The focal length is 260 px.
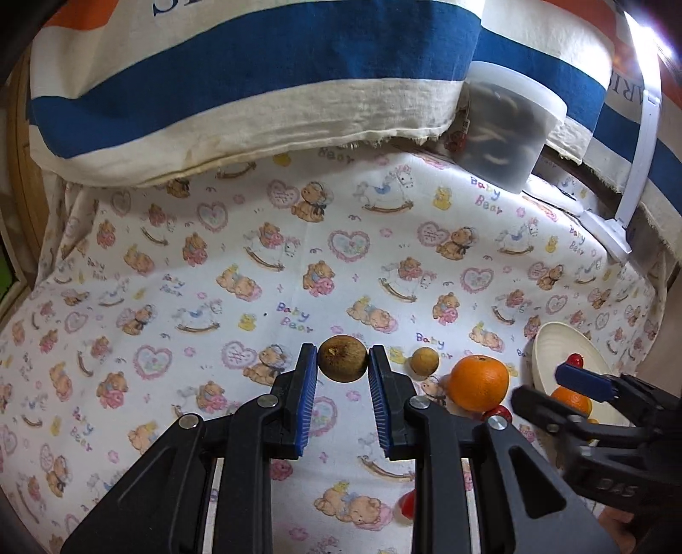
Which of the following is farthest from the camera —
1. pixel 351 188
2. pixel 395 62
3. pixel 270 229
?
pixel 270 229

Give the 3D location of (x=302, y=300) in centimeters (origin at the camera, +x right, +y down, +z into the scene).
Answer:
(-3.4, 1.5, 24.0)

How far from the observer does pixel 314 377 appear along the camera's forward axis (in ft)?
0.35

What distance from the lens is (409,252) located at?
0.23m

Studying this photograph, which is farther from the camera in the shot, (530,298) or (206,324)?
(530,298)

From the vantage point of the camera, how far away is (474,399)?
159mm

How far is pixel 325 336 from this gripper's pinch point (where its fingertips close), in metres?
0.09

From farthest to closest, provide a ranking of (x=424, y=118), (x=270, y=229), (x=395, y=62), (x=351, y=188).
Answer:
1. (x=270, y=229)
2. (x=351, y=188)
3. (x=424, y=118)
4. (x=395, y=62)

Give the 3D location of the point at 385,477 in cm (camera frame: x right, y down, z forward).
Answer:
(2.9, 12.4, 13.4)

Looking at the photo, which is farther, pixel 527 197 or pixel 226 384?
pixel 527 197

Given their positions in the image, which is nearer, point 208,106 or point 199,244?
point 208,106

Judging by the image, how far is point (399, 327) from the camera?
0.24m

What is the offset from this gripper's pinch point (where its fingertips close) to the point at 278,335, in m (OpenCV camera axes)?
(-0.050, 0.007, 0.078)

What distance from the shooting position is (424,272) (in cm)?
23.6

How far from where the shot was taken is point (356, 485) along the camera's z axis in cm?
12.8

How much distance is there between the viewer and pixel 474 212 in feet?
0.62

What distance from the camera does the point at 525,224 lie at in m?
0.19

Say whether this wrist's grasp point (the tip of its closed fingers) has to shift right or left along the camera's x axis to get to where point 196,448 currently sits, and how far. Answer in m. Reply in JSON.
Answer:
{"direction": "left", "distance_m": 0.040}

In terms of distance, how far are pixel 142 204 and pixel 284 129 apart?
0.19 m

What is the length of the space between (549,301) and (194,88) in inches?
15.46

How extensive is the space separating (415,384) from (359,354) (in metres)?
0.11

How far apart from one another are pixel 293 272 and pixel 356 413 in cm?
13.7

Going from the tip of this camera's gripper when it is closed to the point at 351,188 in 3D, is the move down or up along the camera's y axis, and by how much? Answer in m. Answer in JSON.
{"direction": "up", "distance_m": 0.109}

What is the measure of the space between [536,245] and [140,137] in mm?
347

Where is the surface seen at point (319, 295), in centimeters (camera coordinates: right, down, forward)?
(-1.8, 1.0, 24.4)

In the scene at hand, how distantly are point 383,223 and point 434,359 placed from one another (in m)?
0.12

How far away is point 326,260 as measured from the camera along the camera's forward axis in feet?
0.78
